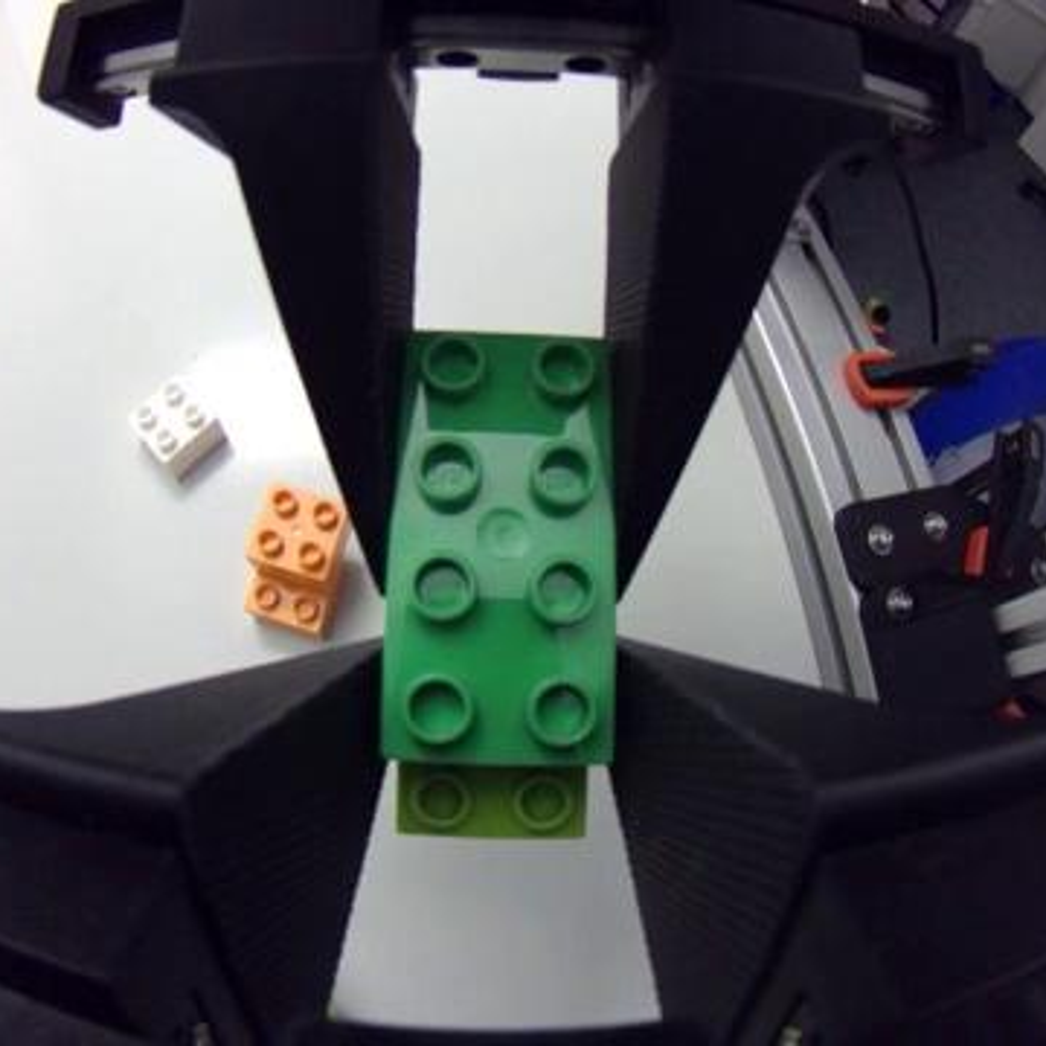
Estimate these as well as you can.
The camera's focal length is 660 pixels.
estimated width of the green brick seen at (501,541) = 3.1 cm
closer: the green brick seen at (501,541) or the orange brick seen at (300,533) = The green brick
the small white brick seen at (178,431) depth from viewpoint = 25.9 cm
